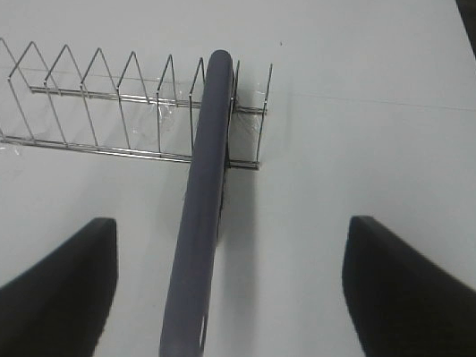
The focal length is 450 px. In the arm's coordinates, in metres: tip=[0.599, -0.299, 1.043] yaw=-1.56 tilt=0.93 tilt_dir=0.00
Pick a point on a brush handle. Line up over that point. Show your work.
Brush handle: at (199, 229)
Where the gripper would land: below the picture
Gap right in the picture: about -0.015 m
Gap up in the picture: about 0.082 m
Picture right, in the arm's axes = (cos(yaw), sin(yaw)) = (cos(-1.56), sin(-1.56)) = (0.011, -1.000)
Picture up, in the arm's axes = (-sin(yaw), cos(yaw)) = (1.000, 0.011)
Move = gap right * picture right + gap up * picture up = -0.015 * (0.011, -1.000) + 0.082 * (1.000, 0.011) = (0.082, 0.016) m
Goal = tip + move = (0.599, -0.299) + (0.082, 0.016) = (0.681, -0.283) m
Distance to move = sqrt(0.082^2 + 0.016^2) = 0.084 m
Lined up already (within 0.02 m)? 0.084 >= 0.02, so no
